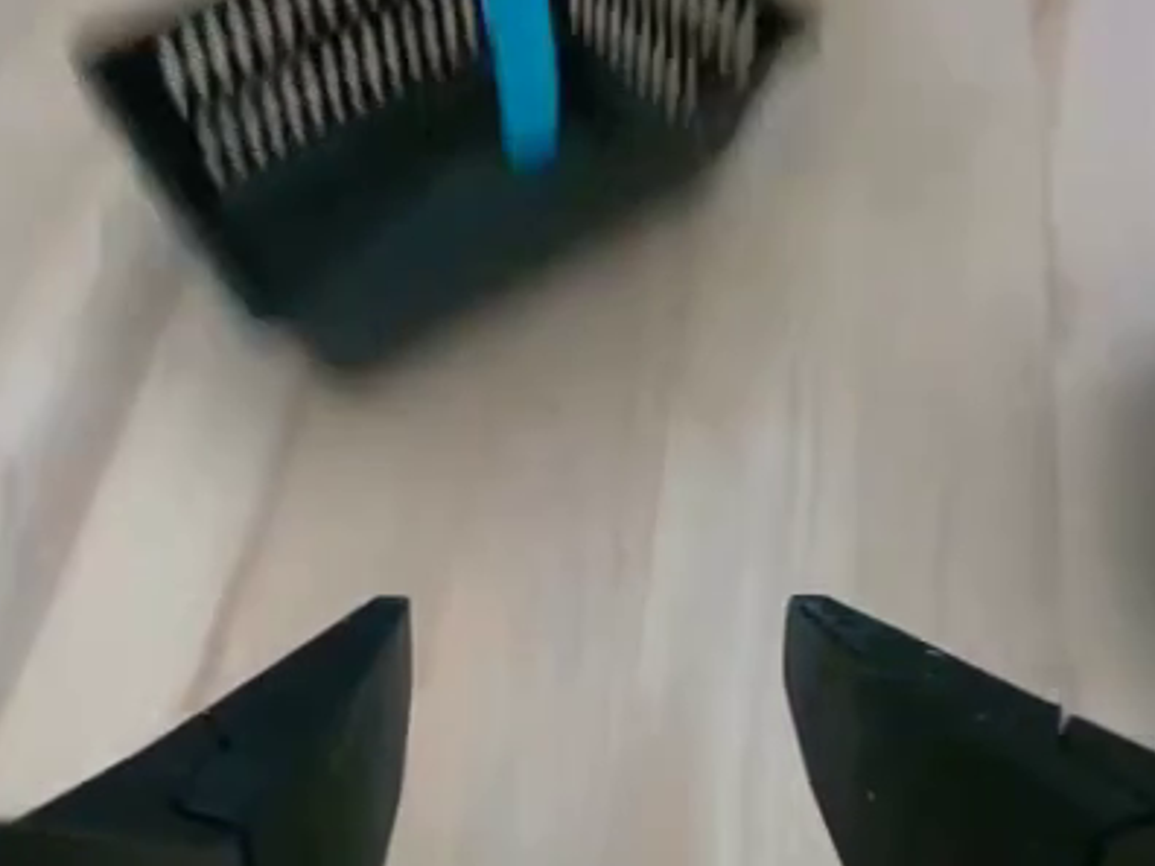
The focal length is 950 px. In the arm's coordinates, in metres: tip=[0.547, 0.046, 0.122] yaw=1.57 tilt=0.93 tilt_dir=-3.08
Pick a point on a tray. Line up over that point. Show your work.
Tray: pixel (415, 147)
Going straight down, the gripper lands at: (598, 833)
Gap right in the image: about -0.047 m
Gap up in the image: about 0.192 m
Image right, in the arm's axes = (cos(yaw), sin(yaw)) = (cos(1.57), sin(1.57)) = (0.001, 1.000)
Image up, in the arm's axes = (-sin(yaw), cos(yaw)) = (-1.000, 0.001)
Move = gap right * image right + gap up * image up = -0.047 * (0.001, 1.000) + 0.192 * (-1.000, 0.001) = (-0.192, -0.047) m
Goal = tip + move = (0.547, 0.046) + (-0.192, -0.047) = (0.355, -0.001) m
Distance to move = sqrt((-0.192)^2 + (-0.047)^2) = 0.198 m
Lined up already (within 0.02 m)? 0.198 >= 0.02, so no
